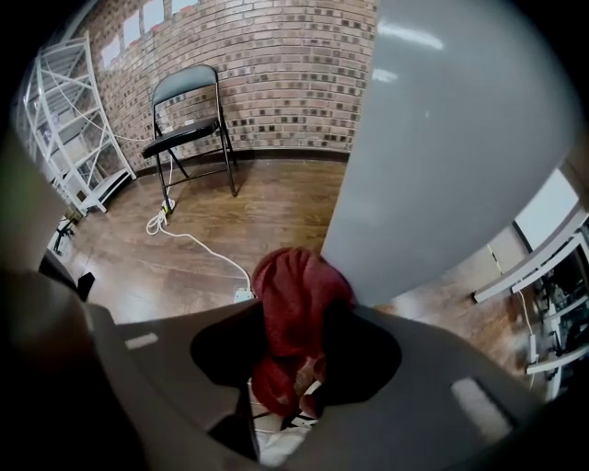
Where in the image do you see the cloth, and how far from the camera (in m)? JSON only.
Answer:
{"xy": [292, 304], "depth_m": 0.084}

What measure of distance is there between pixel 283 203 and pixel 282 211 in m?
0.059

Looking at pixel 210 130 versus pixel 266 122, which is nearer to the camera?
pixel 210 130

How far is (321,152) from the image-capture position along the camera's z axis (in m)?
1.047

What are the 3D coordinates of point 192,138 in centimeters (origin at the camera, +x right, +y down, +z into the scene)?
(-45.9, -41.1, 45.5)

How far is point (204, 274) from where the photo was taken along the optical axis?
0.480m

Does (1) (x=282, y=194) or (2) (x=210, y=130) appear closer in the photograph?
(2) (x=210, y=130)

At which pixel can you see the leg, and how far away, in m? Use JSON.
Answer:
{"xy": [228, 166], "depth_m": 0.707}

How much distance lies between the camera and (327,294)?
3.45 inches

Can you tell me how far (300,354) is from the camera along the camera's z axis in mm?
74

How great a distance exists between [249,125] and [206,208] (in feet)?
2.330

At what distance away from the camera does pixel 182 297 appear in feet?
1.359

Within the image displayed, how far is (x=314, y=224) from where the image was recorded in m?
0.656

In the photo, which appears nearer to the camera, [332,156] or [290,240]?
[290,240]

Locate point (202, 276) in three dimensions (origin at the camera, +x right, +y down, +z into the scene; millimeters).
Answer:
(-374, 177, 475)

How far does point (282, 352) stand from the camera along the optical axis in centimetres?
7.4

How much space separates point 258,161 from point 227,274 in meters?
0.963

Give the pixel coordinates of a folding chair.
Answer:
(189, 110)

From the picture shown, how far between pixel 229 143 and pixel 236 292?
969 millimetres

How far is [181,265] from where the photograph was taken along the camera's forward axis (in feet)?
1.623
